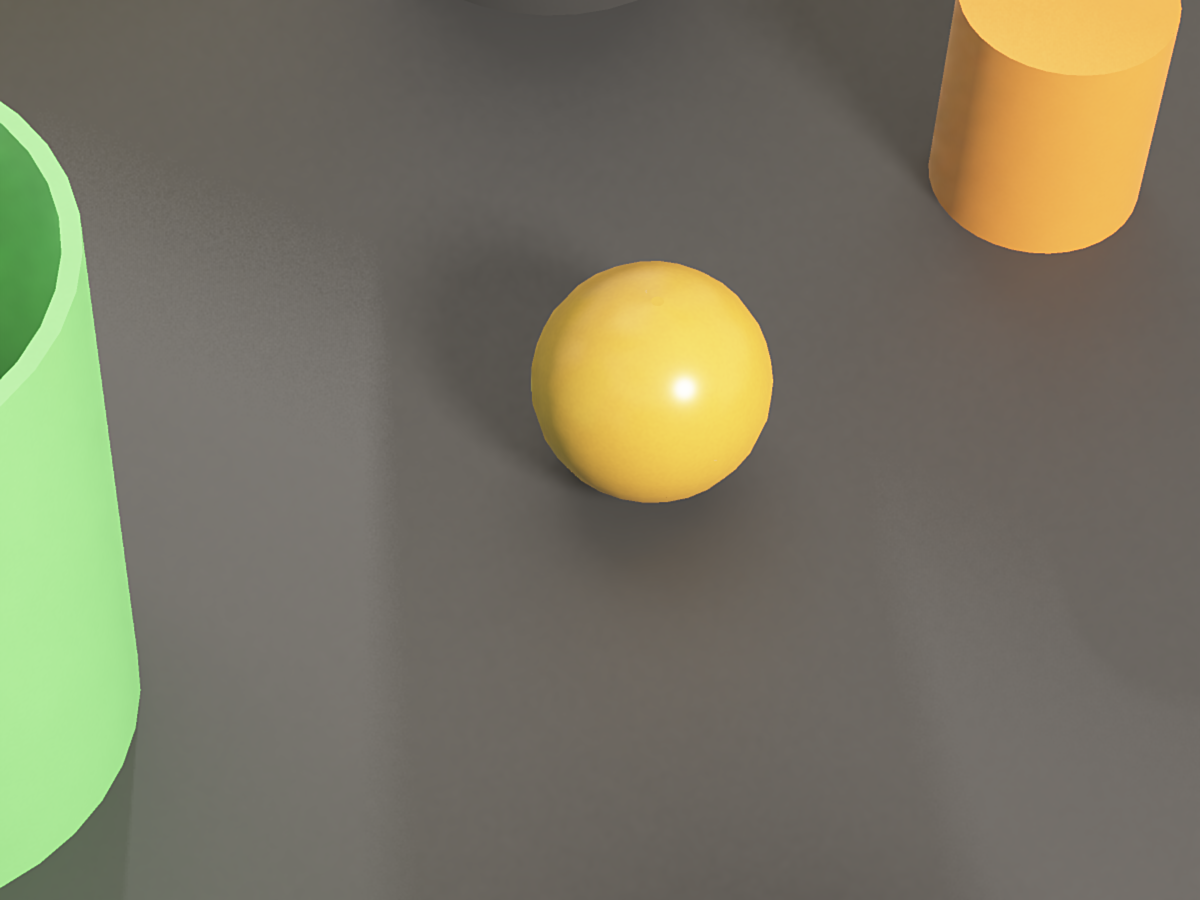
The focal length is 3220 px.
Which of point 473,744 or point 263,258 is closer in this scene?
point 473,744

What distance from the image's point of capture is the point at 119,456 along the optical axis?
0.584 meters

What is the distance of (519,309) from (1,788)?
152 mm

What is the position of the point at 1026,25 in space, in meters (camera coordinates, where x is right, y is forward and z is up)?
(0.079, 0.594, 0.078)

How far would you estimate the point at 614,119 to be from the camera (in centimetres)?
64.2

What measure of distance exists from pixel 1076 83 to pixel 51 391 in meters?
0.217

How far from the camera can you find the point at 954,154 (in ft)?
2.026

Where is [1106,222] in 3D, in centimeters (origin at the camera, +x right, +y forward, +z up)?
(9.8, 62.2, 4.4)

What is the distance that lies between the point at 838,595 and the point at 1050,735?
45mm

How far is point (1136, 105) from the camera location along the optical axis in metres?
0.598

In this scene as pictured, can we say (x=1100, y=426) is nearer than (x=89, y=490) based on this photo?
No

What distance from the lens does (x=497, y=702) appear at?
0.553m

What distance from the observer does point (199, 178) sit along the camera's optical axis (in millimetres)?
628

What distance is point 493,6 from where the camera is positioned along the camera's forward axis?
660 mm

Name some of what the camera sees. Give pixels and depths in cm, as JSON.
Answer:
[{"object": "cylinder", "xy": [1049, 117], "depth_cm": 59.5}]

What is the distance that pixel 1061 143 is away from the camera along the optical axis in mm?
600

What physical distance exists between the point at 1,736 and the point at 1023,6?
9.24 inches

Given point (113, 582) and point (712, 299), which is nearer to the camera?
point (113, 582)
